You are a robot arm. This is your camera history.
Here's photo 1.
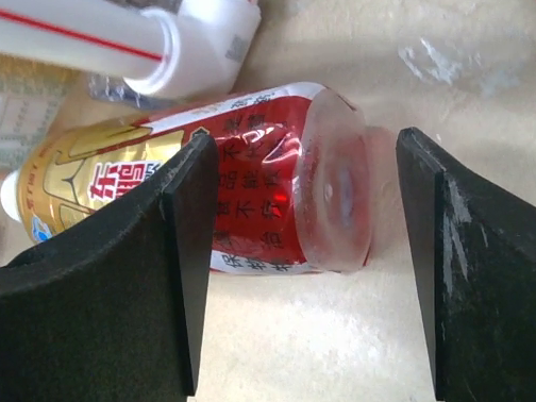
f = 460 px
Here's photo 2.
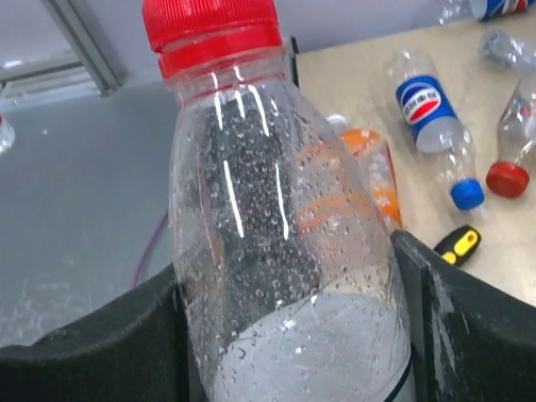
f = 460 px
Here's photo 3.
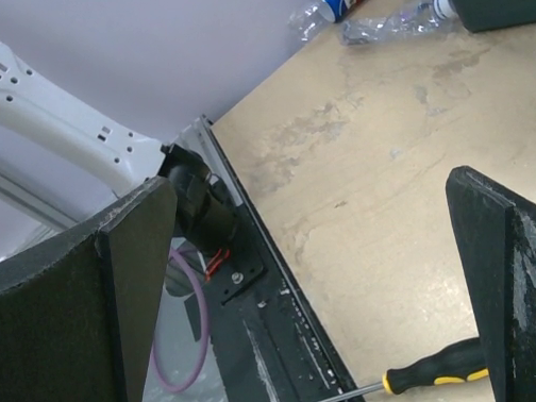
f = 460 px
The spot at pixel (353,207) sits 0.532 metres from the camera.
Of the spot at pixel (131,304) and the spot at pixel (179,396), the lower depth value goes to the spot at pixel (131,304).
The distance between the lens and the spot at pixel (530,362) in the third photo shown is 0.089 metres.
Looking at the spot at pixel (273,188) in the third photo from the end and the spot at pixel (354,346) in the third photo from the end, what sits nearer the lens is the spot at pixel (273,188) in the third photo from the end.
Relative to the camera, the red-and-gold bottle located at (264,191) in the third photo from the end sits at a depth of 0.141 metres.
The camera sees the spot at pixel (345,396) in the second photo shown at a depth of 0.103 metres.
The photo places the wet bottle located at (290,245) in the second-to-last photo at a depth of 0.107 metres.
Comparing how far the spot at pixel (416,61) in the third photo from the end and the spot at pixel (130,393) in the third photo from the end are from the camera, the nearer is the spot at pixel (130,393) in the third photo from the end.
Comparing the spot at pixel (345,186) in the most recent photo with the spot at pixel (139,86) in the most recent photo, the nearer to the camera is the spot at pixel (345,186) in the most recent photo.
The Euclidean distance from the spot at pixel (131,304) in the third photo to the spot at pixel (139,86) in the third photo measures 0.659 metres.
